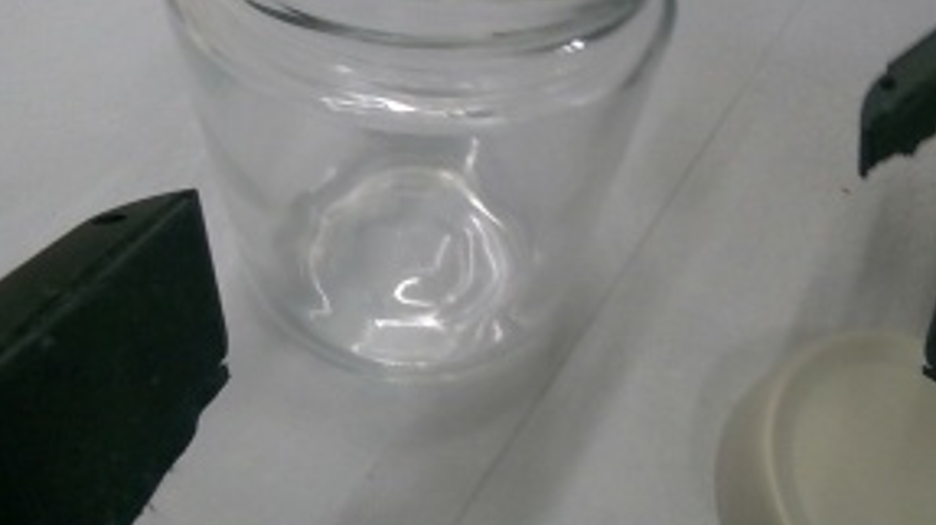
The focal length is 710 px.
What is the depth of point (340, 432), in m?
0.161
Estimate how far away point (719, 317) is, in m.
0.198
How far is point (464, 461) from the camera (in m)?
0.162
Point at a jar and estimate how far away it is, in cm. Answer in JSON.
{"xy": [412, 180], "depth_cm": 20.6}
